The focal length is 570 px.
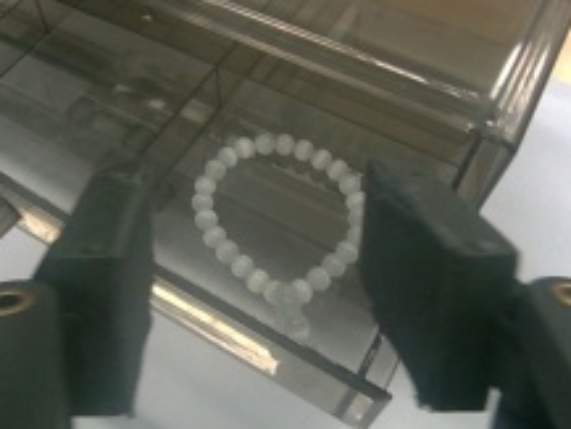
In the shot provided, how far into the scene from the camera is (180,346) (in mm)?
210

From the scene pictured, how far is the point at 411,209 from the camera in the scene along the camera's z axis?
0.091 meters

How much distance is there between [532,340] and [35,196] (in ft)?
0.335

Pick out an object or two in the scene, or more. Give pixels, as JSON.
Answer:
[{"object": "white bead bracelet", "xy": [277, 217]}]

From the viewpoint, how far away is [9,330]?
0.208ft

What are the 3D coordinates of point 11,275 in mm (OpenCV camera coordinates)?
(-110, 24, 219)

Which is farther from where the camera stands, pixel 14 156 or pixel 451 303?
pixel 14 156

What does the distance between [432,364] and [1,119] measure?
0.804 ft

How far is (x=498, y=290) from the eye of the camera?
80 mm

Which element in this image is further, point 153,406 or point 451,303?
point 153,406

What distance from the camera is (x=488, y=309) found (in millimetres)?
81

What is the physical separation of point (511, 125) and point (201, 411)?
13.6 centimetres

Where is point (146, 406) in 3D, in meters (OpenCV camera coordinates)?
(-0.049, 0.068, 0.198)

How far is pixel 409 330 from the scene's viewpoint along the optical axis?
92 millimetres

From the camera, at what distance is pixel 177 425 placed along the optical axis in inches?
7.70

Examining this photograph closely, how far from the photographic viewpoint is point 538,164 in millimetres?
268

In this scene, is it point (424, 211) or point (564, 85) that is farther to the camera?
point (564, 85)
